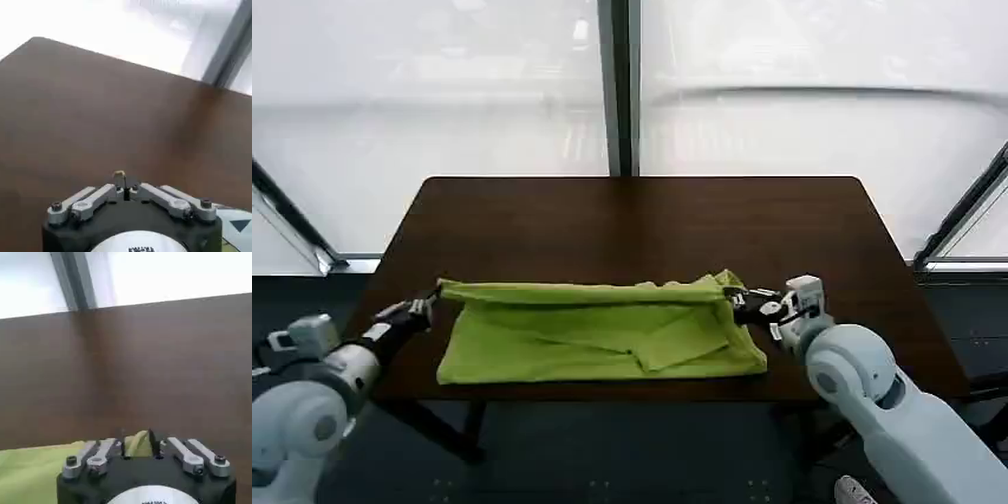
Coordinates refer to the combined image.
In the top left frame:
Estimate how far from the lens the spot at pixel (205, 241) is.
11.1 cm

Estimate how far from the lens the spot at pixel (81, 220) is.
11.8 cm

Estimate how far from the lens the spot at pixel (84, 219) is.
11.9 cm

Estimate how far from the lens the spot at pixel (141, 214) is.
12.7 cm

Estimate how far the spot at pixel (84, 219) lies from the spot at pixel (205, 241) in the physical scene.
6.2 cm

